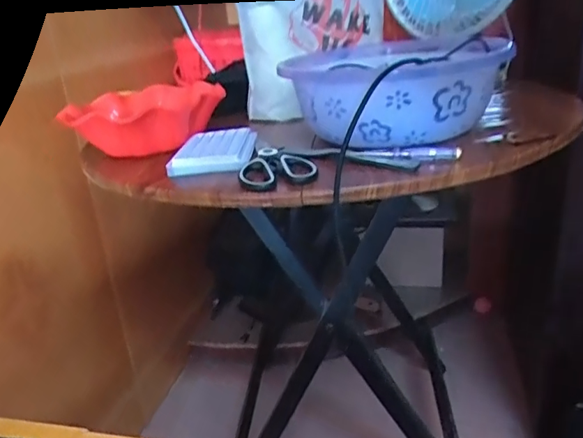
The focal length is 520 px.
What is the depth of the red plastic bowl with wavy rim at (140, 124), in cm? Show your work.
Opposite edges: (57, 121), (225, 91)
Actual size ≈ 23.5 cm
Size in the image = √((225 - 57)² + (121 - 91)²) = 171 px
Depth = focal length · actual size / size in the image = 520 · 23.5 / 171 = 71.5 cm
